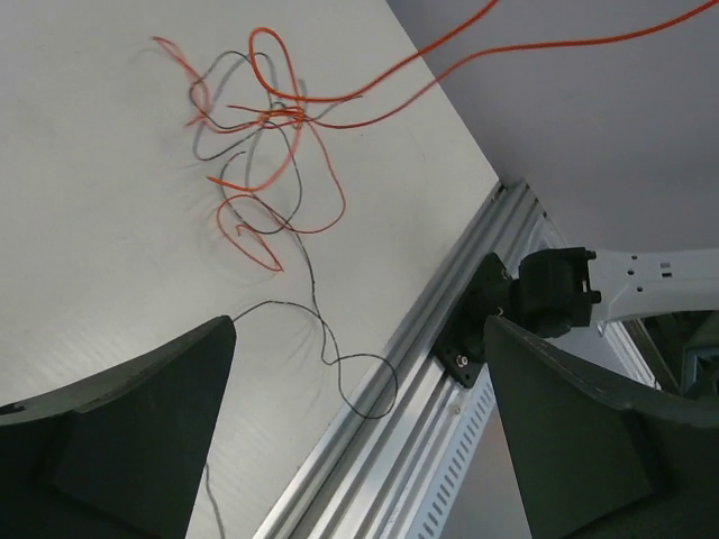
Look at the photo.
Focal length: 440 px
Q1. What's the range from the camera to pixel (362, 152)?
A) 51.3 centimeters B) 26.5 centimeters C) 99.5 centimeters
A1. A) 51.3 centimeters

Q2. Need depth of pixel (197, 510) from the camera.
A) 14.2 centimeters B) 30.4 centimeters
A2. B) 30.4 centimeters

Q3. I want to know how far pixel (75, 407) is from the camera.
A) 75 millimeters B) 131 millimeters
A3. A) 75 millimeters

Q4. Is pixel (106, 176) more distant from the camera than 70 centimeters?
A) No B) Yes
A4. A) No

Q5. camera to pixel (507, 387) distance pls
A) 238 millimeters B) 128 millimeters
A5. B) 128 millimeters

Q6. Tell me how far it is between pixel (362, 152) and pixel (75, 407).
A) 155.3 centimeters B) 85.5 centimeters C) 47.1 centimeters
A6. C) 47.1 centimeters

